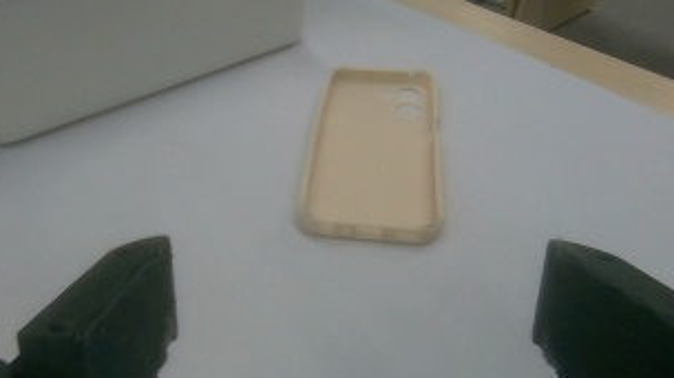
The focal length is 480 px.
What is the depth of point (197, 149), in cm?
32.2
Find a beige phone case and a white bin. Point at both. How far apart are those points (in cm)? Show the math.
Beige phone case: pixel (372, 184), depth ~ 29.5 cm
White bin: pixel (49, 40), depth ~ 29.7 cm
Gap in the image plane ~ 22.0 cm
Depth gap = 29.7 - 29.5 = 0.2 cm
Distance = sqrt(gap in the image plane**2 + depth gap**2) = sqrt(22.0**2 + 0.2**2) = 22.0 cm
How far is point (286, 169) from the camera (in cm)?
30.8
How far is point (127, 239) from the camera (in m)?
0.27
